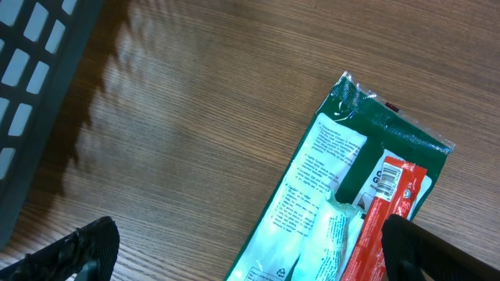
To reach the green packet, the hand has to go right.
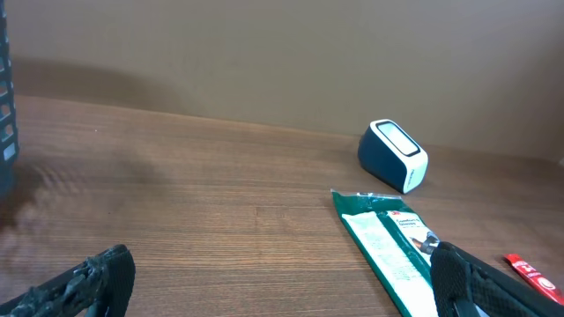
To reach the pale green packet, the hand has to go right.
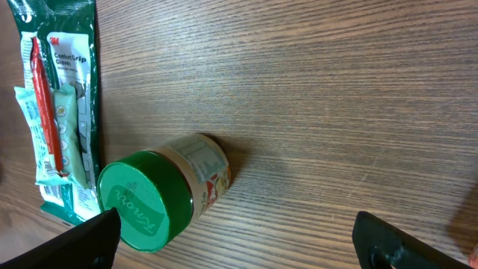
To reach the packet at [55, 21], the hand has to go left.
